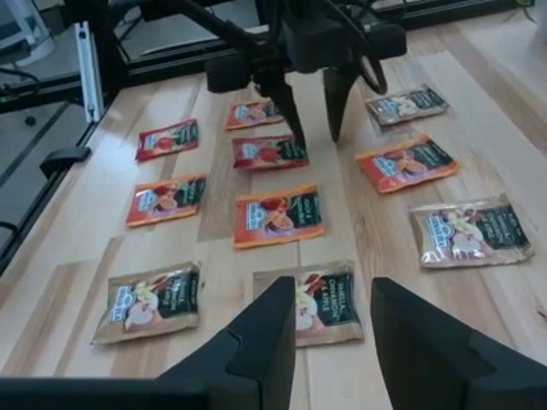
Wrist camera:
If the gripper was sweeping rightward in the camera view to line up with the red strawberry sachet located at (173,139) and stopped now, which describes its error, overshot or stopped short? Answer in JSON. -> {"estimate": "overshot"}
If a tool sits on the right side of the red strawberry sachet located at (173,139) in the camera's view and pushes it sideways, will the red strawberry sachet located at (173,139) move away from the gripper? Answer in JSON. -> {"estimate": "yes"}
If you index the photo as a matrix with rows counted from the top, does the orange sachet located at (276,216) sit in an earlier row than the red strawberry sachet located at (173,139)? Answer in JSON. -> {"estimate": "no"}
